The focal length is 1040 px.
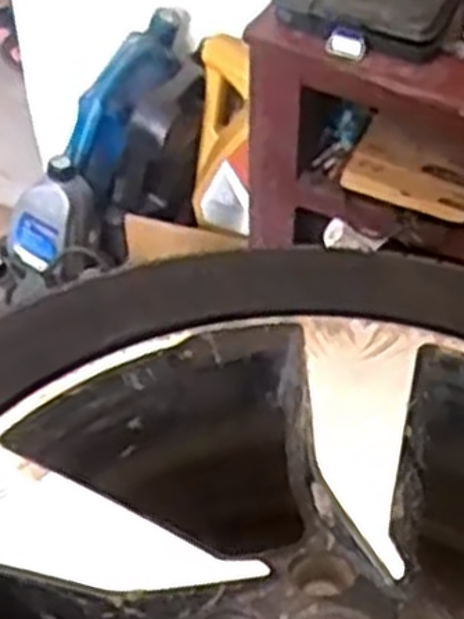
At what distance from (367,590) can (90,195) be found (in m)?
1.230

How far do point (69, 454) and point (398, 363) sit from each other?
0.213 metres

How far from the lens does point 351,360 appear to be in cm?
66.7

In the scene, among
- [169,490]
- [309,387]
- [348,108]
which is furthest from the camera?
[348,108]

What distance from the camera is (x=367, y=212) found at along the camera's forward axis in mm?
1263

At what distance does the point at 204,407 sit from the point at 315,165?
735mm

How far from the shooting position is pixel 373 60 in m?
1.204

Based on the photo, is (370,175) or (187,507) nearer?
(187,507)

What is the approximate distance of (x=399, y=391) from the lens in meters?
0.643

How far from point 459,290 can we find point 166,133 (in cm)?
102.5

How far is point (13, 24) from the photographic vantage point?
2347mm

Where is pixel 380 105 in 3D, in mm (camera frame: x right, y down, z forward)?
(181, -245, 1294)

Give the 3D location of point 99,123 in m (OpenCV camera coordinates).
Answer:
(-0.202, -0.282, 1.688)

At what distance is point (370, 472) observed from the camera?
0.601 metres

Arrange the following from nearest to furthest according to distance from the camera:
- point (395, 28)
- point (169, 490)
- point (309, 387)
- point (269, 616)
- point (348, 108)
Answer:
point (269, 616) < point (309, 387) < point (169, 490) < point (395, 28) < point (348, 108)

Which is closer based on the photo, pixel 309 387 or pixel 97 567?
pixel 97 567

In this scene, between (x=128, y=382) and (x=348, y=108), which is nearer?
(x=128, y=382)

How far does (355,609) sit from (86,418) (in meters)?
0.208

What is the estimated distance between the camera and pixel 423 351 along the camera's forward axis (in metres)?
0.681

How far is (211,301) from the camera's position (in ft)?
2.337

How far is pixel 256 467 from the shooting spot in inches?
29.37

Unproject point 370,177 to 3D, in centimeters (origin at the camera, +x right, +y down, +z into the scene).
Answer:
(16.5, -15.5, 125.5)

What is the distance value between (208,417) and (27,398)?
0.409ft
